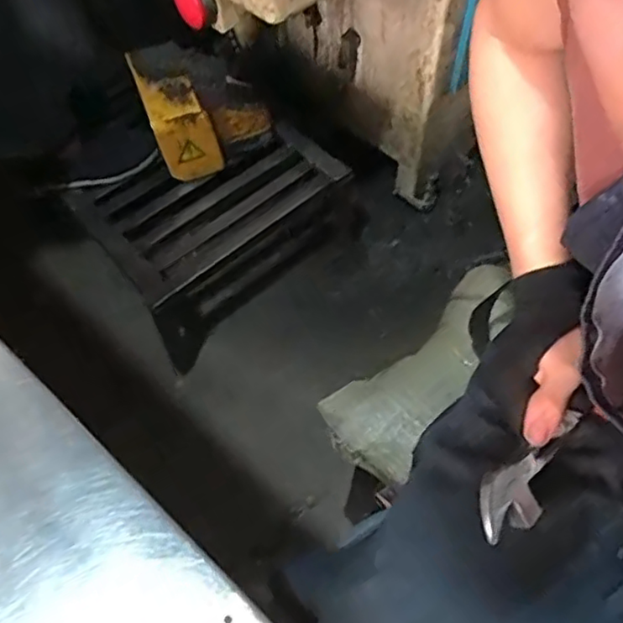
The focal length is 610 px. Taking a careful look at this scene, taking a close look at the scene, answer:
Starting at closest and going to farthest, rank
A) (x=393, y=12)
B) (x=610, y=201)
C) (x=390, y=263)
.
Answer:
(x=610, y=201) → (x=393, y=12) → (x=390, y=263)

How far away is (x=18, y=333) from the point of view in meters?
1.146

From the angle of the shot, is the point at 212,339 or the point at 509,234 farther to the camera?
the point at 212,339

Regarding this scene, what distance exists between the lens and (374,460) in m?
0.661

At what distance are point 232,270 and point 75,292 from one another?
0.316 meters

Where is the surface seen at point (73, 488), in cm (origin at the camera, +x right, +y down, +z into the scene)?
(-16.2, 12.0, 41.8)

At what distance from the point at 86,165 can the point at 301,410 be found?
0.671m

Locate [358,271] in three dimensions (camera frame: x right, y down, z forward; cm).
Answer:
(10.6, -9.1, 139.5)

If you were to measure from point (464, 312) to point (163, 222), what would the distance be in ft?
2.102

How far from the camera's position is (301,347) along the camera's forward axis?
1.338 metres

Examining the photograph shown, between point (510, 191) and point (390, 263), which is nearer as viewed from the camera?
point (510, 191)

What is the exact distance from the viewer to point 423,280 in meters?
1.417

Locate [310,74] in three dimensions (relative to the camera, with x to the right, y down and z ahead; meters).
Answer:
(-0.003, -0.507, 1.313)

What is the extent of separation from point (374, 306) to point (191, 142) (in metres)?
0.539

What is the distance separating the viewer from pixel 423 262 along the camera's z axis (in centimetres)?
142.1

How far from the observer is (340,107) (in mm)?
1340

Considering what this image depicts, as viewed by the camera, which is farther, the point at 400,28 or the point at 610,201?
the point at 400,28

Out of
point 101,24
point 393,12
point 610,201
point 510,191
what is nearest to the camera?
point 610,201

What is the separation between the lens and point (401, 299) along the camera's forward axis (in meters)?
1.402

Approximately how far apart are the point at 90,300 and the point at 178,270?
0.810ft

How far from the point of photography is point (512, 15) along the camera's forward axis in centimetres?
41.3

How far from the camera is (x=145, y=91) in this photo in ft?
3.715

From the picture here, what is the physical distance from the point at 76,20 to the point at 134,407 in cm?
75.2
